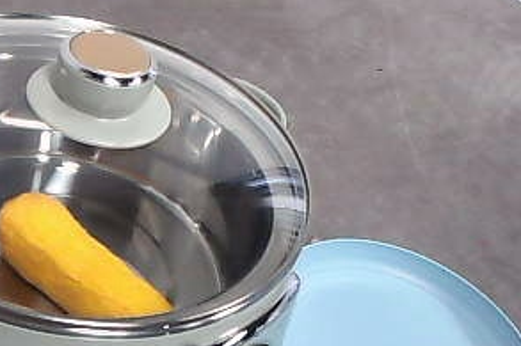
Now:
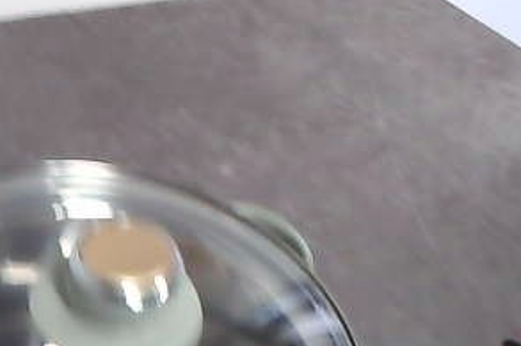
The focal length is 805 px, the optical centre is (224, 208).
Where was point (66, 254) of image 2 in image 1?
[60, 52]
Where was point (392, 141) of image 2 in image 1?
[399, 79]
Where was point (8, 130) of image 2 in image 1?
hidden
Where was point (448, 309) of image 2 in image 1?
[425, 219]
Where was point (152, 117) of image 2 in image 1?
[175, 32]
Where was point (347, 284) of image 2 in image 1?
[333, 187]
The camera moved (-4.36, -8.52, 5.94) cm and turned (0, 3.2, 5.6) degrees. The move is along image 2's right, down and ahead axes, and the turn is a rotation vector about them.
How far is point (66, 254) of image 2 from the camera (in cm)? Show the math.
Same point in image 1: (60, 52)
Lens distortion: small
With the camera's turn undone = (60, 52) rotated by (0, -3.2, -5.6) degrees = (-2, 69)
Shift in y = 69 - 254 = -185 px
Pixels from centre = 69 - 208 = -139 px
Depth = (focal length * move down - pixels from centre * move ahead) / shift = (805 * (-8.52) - (-139) * 5.94) / (-185) = (-6858.6 - (-825.66)) / (-185) = -6032.94 / (-185) = 32.6 cm
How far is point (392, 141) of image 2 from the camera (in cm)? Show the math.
Same point in image 1: (399, 79)
Lens distortion: small
With the camera's turn undone = (399, 79) rotated by (0, -3.2, -5.6) degrees = (339, 66)
Shift in y = 66 - 141 = -75 px
Pixels from centre = 66 - 208 = -142 px
Depth = (focal length * move down - pixels from centre * move ahead) / shift = (805 * (-8.52) - (-142) * 5.94) / (-75) = (-6858.6 - (-843.48)) / (-75) = -6015.12 / (-75) = 80.2 cm
